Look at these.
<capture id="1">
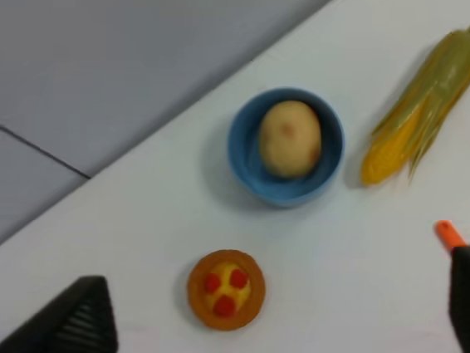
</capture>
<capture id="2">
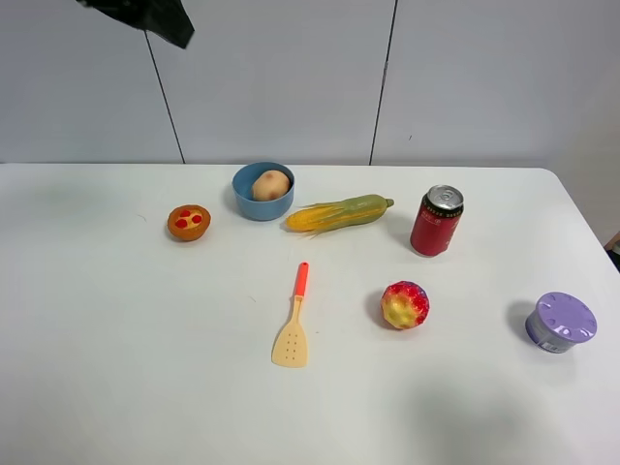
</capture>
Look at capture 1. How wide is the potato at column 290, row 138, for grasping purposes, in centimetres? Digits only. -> 5.8
